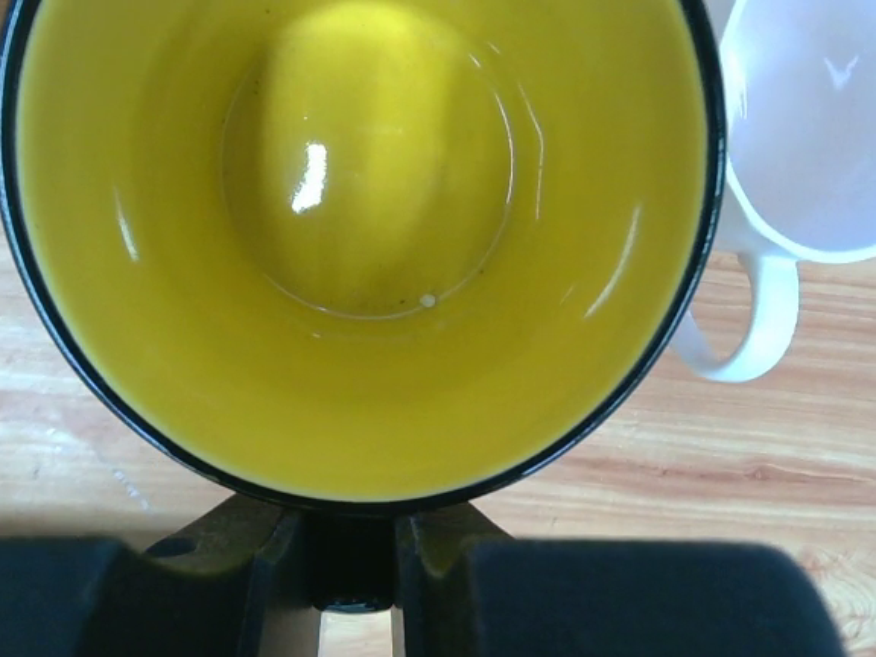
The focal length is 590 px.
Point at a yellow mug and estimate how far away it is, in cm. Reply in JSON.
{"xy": [364, 250], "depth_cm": 13.7}
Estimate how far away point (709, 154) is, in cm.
7.6
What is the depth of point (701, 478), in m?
0.289
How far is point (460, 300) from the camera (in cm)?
13.0
